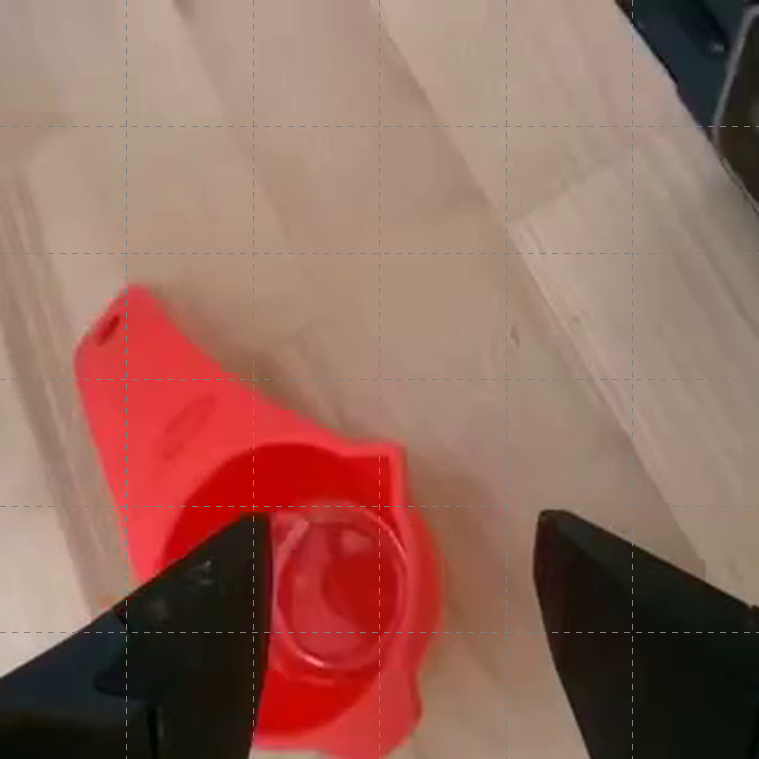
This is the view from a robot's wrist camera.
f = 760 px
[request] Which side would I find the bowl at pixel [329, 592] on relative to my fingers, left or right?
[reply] Left
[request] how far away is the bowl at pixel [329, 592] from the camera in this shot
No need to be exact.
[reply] Roughly 16 centimetres
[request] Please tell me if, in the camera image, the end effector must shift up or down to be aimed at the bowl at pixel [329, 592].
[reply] Down
